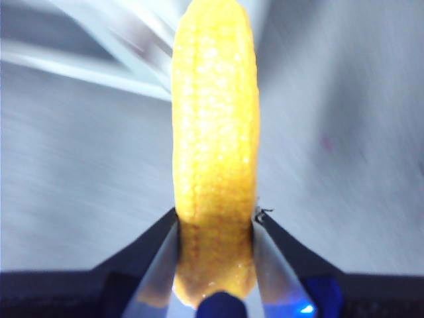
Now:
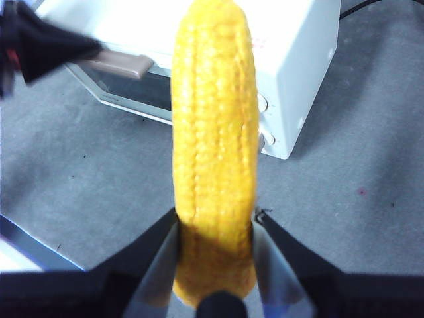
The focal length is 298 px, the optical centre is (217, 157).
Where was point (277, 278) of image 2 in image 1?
on the gripper
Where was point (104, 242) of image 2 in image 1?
[27, 240]
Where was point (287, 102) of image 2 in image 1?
hidden
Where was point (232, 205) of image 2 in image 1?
moved
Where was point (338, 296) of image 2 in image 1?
on the gripper
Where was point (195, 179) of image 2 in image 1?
moved
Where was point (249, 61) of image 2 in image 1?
moved
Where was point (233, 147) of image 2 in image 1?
moved
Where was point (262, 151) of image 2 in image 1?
hidden
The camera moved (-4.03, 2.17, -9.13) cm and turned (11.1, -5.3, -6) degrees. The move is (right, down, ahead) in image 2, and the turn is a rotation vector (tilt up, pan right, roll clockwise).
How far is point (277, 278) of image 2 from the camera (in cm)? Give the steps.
Same point in image 1: it moves with the camera, so can't triangulate
Depth ≈ 5.8 cm
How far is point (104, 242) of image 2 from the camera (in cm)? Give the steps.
Same point in image 1: (27, 240)
Lens distortion: small
Corrected for the turn = (27, 240) rotated by (-11.1, 5.3, 6) degrees = (42, 280)
Shift in x = 42 - 104 = -62 px
Pixels from centre = 42 - 217 = -175 px
Depth = (focal length · move right - pixels from centre · move ahead) / shift = (298 · (-4.03) - (-175) · (-9.13)) / (-62) = (-1200.94 - 1597.75) / (-62) = -2798.69 / (-62) = 45.1 cm
